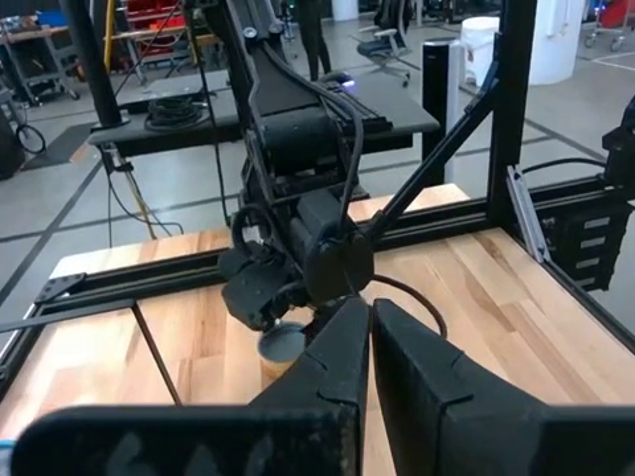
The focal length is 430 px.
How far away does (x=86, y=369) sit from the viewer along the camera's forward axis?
547 mm

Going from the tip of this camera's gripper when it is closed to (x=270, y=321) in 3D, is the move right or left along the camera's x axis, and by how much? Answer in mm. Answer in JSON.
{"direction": "left", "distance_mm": 56}

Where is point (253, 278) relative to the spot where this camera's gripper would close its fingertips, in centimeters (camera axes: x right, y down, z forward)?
(-7.2, 1.7, 28.9)

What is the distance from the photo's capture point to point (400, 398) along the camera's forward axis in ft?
0.250

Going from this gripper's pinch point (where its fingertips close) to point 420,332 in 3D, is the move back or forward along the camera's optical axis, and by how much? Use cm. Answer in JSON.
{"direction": "back", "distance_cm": 2.6}

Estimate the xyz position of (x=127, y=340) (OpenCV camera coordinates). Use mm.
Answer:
(-256, 139, 583)

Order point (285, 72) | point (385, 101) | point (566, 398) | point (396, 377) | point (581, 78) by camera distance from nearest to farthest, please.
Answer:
1. point (396, 377)
2. point (285, 72)
3. point (566, 398)
4. point (385, 101)
5. point (581, 78)

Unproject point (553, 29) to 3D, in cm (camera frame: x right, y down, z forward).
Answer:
(208.5, -184.0, 370.0)

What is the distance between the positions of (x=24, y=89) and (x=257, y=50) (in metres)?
5.615

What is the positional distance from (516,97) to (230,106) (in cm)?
61.4

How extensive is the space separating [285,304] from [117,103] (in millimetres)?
813

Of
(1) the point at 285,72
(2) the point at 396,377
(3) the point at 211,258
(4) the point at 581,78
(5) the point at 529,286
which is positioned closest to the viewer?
(2) the point at 396,377

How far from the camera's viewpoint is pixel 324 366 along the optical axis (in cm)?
6.9

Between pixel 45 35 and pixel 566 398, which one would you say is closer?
pixel 566 398

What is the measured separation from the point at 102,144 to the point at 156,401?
2.230 feet

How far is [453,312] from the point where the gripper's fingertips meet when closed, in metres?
0.470

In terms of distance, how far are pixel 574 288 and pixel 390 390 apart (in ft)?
1.866

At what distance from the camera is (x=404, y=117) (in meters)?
1.023

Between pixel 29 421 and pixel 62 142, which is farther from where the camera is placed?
pixel 62 142

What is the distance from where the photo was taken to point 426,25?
5.191 m

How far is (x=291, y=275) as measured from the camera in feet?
1.278

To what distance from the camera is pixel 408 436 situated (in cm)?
7.3

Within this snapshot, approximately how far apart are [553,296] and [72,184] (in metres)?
3.700

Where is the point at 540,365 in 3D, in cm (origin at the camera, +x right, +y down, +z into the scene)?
(24.4, 14.0, 45.8)

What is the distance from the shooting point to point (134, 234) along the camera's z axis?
2586 millimetres

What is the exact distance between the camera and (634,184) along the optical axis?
0.698 m

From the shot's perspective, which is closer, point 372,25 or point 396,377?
point 396,377
